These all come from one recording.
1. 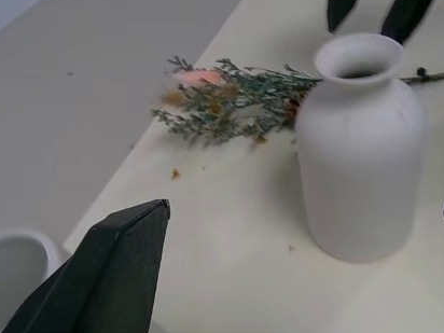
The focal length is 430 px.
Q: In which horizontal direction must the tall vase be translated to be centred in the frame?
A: Left
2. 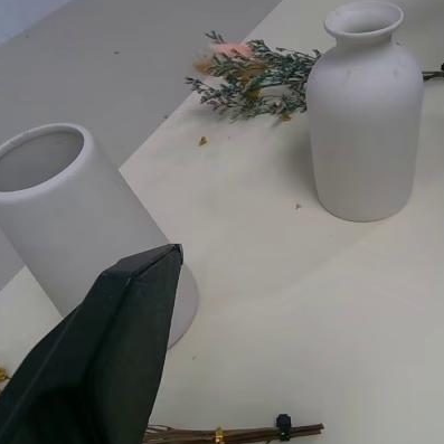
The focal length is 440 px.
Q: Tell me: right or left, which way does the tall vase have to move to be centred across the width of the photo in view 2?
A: Left
